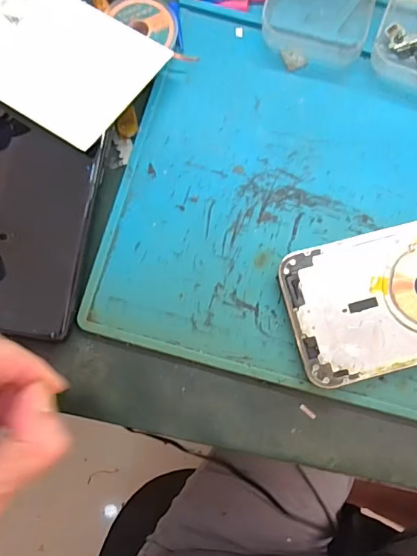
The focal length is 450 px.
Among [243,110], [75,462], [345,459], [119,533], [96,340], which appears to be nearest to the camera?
[345,459]

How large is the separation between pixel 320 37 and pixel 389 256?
0.470 feet

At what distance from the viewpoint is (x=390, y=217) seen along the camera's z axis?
10.30 inches

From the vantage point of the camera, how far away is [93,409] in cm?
24.8

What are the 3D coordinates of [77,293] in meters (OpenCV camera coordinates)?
(-0.072, 0.010, 0.260)

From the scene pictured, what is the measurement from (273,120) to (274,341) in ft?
0.437

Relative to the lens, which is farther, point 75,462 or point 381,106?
point 75,462

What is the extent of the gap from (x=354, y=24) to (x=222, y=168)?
12.1 cm

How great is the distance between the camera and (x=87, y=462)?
0.953 meters

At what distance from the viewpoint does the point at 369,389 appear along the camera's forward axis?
0.237 m

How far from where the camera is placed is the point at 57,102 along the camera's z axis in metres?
0.266

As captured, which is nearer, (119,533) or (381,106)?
(381,106)

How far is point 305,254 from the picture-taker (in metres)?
0.253

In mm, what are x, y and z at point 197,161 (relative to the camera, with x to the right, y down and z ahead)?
(-5, -67, 279)

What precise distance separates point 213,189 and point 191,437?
0.143 meters

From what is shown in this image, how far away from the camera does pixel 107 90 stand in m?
0.270

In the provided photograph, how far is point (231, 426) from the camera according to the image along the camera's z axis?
23.8 centimetres

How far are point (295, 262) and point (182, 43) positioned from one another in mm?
152

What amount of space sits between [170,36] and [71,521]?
0.967 metres

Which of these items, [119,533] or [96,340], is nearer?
[96,340]

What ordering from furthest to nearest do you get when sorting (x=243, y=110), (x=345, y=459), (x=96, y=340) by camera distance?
1. (x=243, y=110)
2. (x=96, y=340)
3. (x=345, y=459)

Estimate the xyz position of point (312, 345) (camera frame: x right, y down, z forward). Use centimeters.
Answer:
(5.7, 3.7, 23.9)

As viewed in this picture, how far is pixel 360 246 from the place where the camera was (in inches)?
9.86
